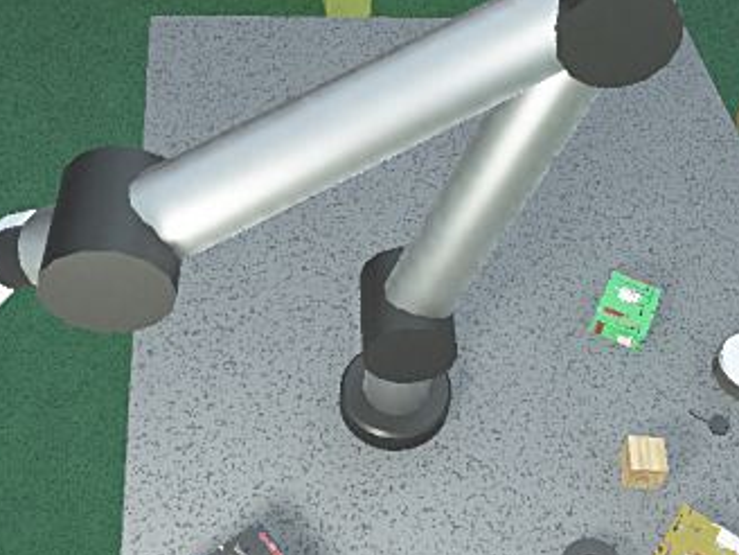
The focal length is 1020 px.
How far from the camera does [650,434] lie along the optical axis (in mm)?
1181

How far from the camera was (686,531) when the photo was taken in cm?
107.8

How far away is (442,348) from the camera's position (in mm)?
1018

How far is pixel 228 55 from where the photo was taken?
155.7 centimetres

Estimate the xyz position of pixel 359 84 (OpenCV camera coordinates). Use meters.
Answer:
(-0.007, -0.141, 0.744)

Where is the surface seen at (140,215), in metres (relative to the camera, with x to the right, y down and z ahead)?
(-0.162, -0.046, 0.760)

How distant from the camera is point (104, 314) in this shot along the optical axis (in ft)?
2.579

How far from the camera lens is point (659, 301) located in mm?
1307

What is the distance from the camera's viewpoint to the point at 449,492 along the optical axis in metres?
1.124

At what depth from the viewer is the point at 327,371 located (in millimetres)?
1214

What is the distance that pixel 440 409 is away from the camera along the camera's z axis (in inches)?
45.19

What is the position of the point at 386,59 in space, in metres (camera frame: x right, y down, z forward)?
(0.013, -0.160, 0.747)
